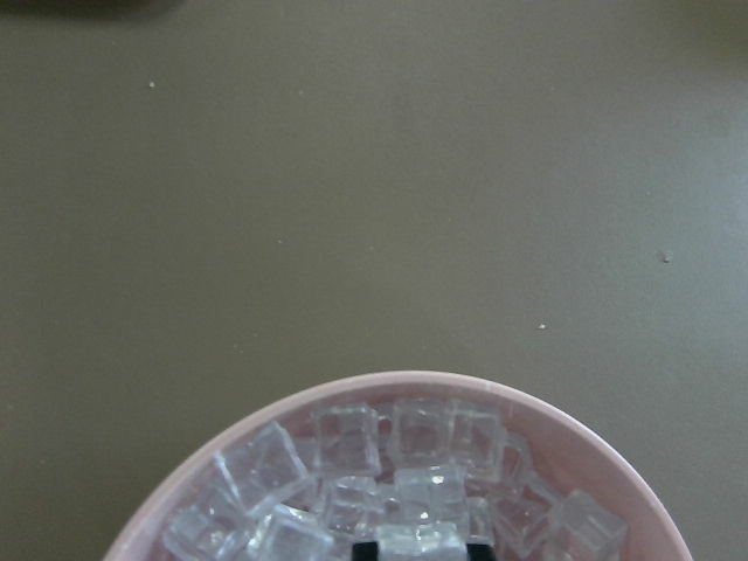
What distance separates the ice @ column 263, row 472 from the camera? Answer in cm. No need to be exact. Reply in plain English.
Looks like 18cm.
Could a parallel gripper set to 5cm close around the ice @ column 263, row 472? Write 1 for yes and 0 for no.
1
